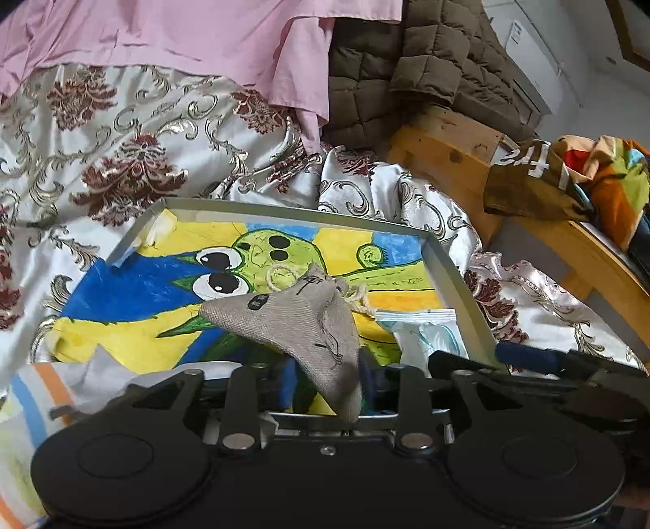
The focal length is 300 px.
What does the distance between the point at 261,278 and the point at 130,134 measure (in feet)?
1.00

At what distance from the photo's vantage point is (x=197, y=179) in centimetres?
39.4

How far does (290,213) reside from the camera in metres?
0.36

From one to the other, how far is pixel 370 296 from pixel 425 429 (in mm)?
246

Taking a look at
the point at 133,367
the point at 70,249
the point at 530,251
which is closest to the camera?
the point at 133,367

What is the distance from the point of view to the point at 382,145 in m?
0.63

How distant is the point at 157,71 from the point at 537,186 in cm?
69.0

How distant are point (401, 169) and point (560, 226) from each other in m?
0.28

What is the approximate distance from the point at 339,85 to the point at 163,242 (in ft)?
1.70

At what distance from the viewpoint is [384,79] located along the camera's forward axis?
57.4 centimetres

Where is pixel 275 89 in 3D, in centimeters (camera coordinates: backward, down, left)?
(-55.3, -40.8, 11.4)

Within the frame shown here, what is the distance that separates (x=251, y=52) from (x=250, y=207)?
634mm

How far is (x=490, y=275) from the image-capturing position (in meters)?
0.33

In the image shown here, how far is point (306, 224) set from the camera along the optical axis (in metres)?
0.36

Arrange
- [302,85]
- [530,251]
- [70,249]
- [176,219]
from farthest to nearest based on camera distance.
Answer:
[302,85] > [530,251] > [176,219] > [70,249]

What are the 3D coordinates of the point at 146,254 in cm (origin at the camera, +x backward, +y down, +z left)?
(-27.6, -2.7, 19.0)

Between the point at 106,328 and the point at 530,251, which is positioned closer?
the point at 106,328

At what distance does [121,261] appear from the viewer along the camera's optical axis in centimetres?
23.2

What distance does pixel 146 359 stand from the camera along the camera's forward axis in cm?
19.1

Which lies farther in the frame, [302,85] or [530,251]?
[302,85]

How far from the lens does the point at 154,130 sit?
0.36 meters

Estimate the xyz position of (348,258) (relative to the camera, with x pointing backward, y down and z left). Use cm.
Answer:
(-34.8, -2.5, -2.3)

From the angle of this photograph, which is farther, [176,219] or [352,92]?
[352,92]
